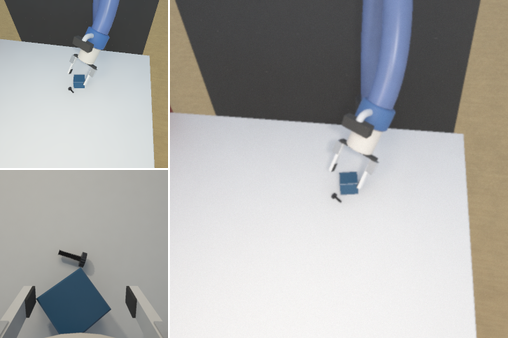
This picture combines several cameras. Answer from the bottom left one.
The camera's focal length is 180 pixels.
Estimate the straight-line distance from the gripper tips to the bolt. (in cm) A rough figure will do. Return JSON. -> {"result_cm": 4}
